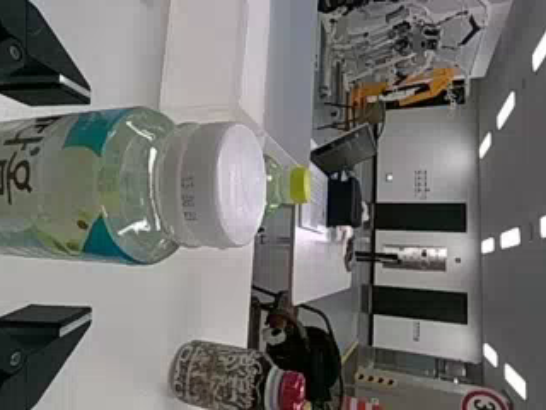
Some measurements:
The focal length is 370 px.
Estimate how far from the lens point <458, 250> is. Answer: Roughly 6.293 m.
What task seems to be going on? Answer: A gripper approaching a bottle
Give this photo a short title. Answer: Bottles on a lab table
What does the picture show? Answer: A sideways view from a gripper shows a clear plastic bottle with a white cap close up on a white surface, with other bottles and a lab-like room behind it.
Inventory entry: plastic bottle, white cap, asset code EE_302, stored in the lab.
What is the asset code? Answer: The asset code is EE_302.
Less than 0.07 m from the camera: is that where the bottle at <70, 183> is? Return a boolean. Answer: False
